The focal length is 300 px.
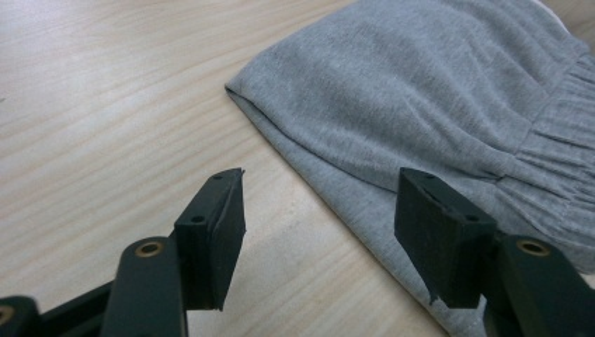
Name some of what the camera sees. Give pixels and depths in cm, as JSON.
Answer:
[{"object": "garment", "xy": [434, 90], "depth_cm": 15.6}]

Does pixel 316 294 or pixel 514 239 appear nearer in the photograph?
pixel 514 239

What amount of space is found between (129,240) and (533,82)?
0.674ft

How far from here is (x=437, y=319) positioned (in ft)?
0.415

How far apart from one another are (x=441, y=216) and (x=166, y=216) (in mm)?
113

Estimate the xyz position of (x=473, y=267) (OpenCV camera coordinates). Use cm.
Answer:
(4.2, 2.3, 7.1)

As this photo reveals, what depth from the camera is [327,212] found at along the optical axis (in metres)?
0.149

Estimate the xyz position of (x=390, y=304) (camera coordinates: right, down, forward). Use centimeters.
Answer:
(4.1, 5.8, 12.9)

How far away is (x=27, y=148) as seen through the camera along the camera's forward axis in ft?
0.476

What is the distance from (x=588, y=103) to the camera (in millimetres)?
139

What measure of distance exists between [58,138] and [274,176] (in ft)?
0.359

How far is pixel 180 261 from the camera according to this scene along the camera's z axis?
0.230 ft

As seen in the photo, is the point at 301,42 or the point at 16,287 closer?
the point at 16,287

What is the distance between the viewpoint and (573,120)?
5.28 inches

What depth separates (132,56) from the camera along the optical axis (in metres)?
0.189

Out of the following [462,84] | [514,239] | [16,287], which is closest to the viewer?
[514,239]

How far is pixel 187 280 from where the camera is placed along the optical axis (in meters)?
0.071

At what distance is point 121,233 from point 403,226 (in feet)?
0.377
